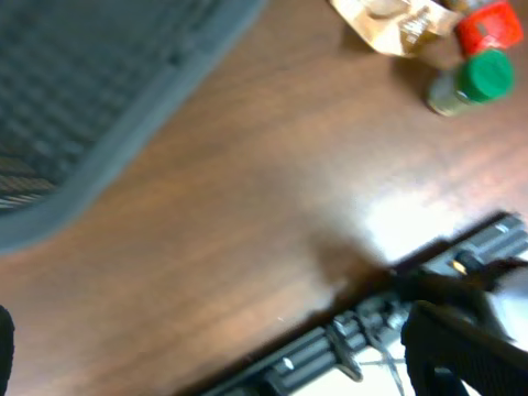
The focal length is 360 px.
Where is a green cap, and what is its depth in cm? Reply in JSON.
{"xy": [486, 75], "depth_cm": 45.9}
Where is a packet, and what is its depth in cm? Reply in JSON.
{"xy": [398, 25], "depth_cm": 48.2}
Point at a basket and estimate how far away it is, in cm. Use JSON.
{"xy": [30, 88], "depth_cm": 42.0}
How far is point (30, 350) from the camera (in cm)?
42.5
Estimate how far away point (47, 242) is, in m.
0.436
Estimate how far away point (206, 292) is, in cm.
46.4
